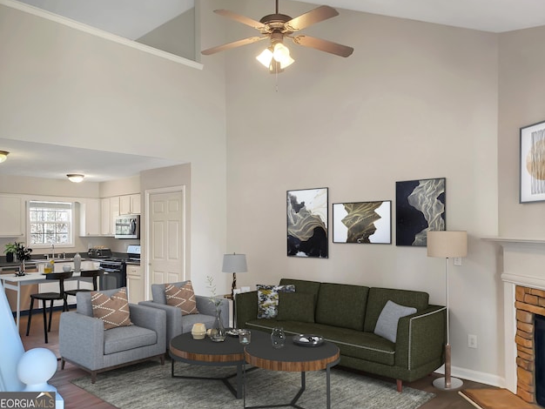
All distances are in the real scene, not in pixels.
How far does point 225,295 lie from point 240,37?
3.74 m

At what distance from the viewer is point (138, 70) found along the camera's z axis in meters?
5.56

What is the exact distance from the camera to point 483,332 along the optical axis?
4.23 m

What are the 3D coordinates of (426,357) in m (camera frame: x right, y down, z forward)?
(1.39, 1.38, 4.01)

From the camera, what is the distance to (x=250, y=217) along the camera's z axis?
20.9 ft

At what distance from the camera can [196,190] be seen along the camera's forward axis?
20.6 feet

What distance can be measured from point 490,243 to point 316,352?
6.49ft

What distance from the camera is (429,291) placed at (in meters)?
4.58

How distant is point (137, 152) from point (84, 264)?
3.74 m

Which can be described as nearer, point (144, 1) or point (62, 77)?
point (62, 77)

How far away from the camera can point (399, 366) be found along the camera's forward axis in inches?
153

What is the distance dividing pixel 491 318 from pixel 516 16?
8.70ft

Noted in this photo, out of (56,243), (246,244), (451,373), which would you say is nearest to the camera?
(451,373)

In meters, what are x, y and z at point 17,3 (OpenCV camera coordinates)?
(-2.57, -2.04, 4.46)

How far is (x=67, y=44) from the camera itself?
4.87 meters

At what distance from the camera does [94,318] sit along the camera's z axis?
4358mm

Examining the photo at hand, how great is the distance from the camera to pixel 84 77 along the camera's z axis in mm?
5016

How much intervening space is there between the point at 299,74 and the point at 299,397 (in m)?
3.94

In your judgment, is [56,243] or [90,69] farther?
[56,243]

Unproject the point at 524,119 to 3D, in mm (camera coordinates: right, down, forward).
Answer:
(2170, -731, 3815)

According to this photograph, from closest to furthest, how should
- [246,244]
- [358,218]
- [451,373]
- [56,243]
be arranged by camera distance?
[451,373] < [358,218] < [246,244] < [56,243]

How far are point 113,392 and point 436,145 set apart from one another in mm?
3904

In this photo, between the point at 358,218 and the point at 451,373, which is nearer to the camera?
the point at 451,373
